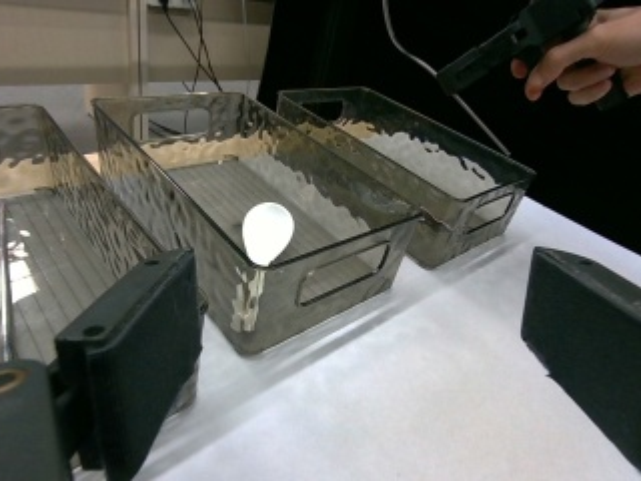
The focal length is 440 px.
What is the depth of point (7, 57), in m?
1.273
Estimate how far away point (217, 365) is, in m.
0.268
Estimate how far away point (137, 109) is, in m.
0.401
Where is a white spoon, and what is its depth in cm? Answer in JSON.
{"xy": [267, 229], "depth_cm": 36.5}
